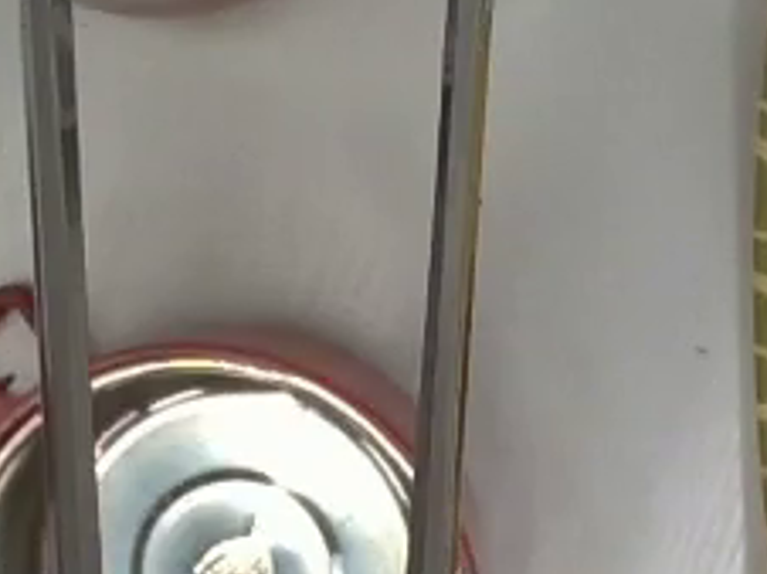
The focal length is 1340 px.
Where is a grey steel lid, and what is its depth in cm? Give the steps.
Position in the image: (252, 514)
Edges: (106, 572), (402, 572)
Size in the image = 402 - 106 = 296 px
Actual size ≈ 8.7 cm
Distance = focal length × actual size / size in the image = 1340 × 8.7 / 296 = 39.4 cm
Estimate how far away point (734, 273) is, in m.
0.364
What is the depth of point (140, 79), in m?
0.383
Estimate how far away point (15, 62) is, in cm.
38.8
